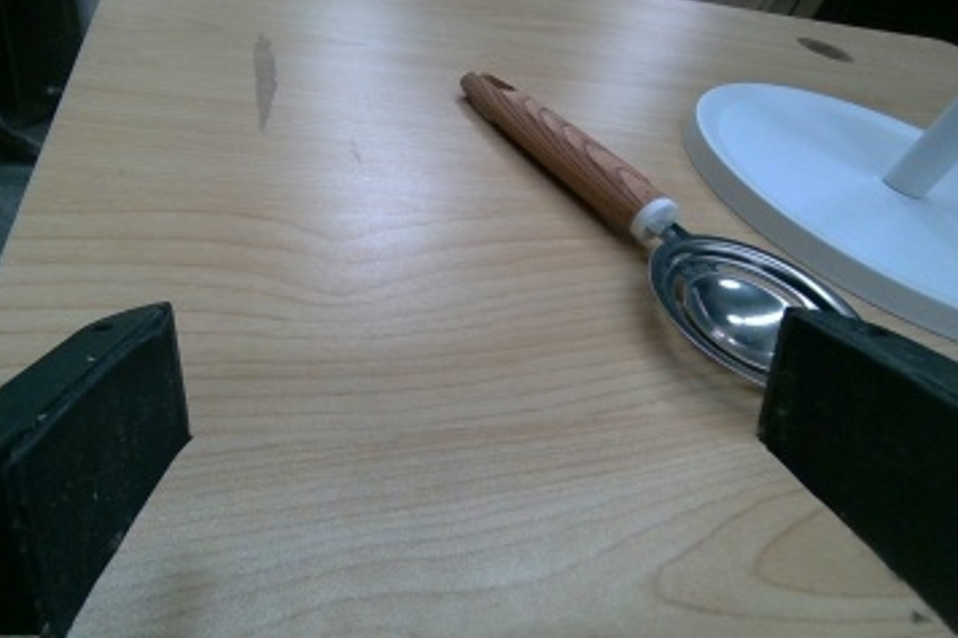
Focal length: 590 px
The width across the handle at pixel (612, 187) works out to 0.020 meters.
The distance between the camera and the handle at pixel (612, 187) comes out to 0.214 meters.
